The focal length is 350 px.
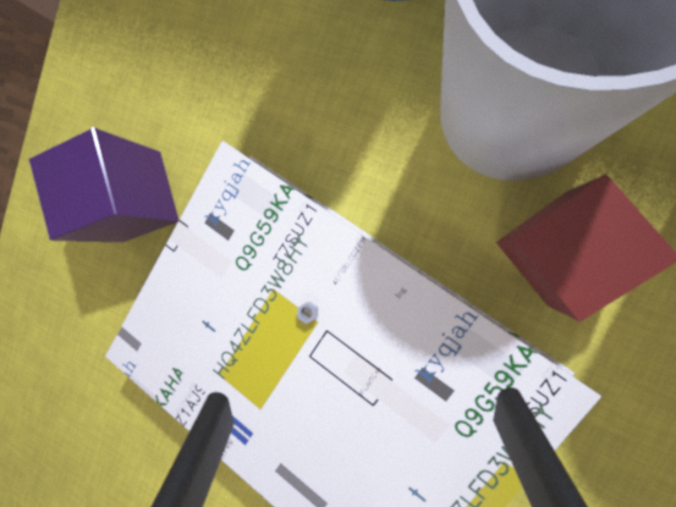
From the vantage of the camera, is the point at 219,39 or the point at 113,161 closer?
the point at 113,161

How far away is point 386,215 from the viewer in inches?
8.04

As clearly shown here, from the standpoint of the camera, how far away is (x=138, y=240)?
251 mm

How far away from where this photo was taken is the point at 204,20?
0.23 meters

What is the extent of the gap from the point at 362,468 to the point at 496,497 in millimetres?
65

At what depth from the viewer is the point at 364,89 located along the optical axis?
0.21 meters

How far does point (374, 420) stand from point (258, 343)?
0.242ft

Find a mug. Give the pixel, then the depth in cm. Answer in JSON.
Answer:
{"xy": [576, 34], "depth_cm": 17.3}

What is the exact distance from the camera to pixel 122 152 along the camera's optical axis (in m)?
0.21

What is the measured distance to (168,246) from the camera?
0.679 ft

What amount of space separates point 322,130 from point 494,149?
0.11 meters

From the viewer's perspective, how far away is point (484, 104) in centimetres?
11.6

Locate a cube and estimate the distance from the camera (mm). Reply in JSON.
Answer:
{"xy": [587, 249], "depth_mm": 139}

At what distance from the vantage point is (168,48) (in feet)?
0.80

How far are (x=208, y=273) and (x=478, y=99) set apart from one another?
0.522ft

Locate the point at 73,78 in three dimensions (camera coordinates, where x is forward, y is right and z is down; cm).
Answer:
(26.5, -19.2, -12.7)

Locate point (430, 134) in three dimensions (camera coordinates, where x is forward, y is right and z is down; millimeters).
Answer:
(197, 53, -66)

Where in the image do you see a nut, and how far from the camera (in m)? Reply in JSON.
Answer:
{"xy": [303, 317], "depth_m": 0.181}

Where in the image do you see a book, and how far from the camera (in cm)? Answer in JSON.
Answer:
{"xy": [342, 382], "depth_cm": 17.9}
